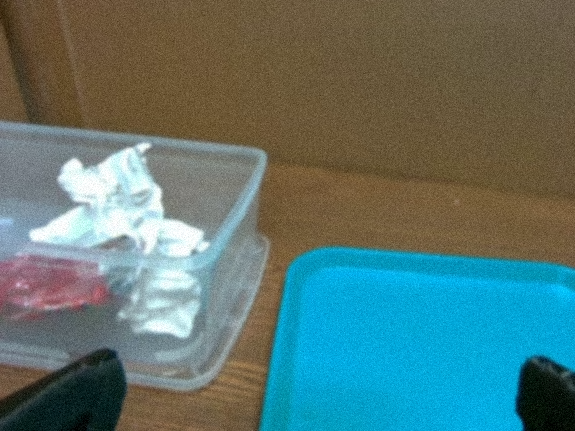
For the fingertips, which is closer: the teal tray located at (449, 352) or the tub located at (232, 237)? The tub
